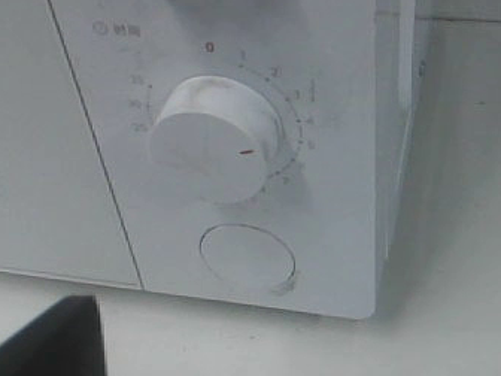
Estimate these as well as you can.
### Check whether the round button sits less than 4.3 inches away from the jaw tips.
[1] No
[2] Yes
1

